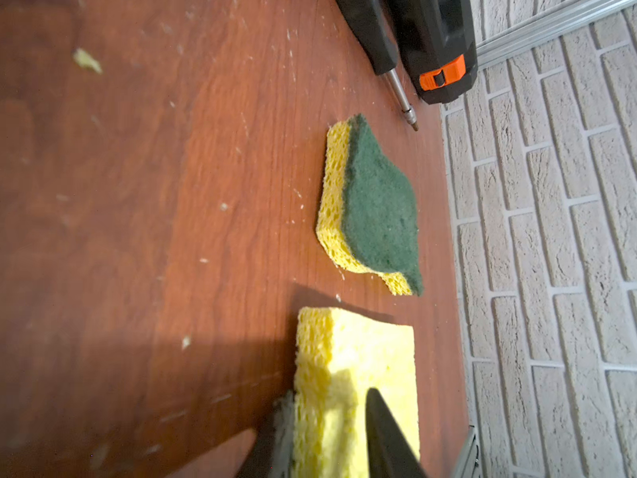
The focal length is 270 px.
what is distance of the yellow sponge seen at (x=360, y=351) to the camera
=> Its depth is about 9.7 cm.
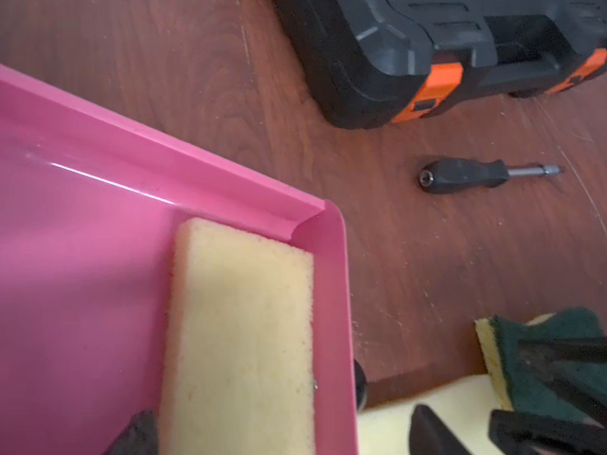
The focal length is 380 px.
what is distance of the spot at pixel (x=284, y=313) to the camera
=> Its depth is about 18.8 cm.
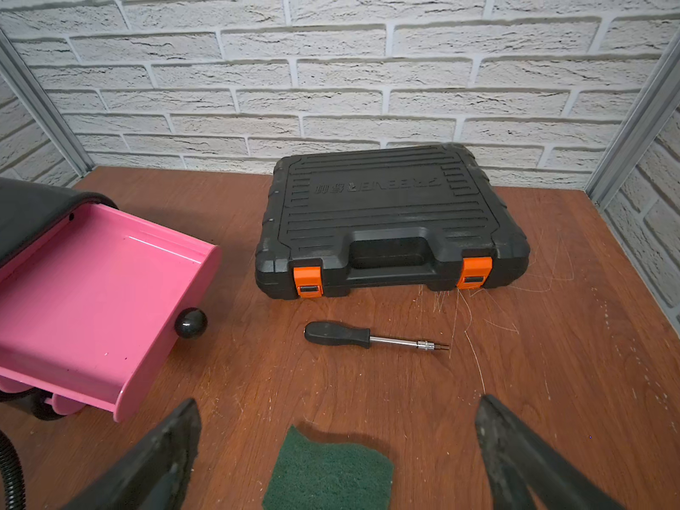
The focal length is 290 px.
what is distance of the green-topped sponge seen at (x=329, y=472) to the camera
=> Its depth is about 27.6 cm.
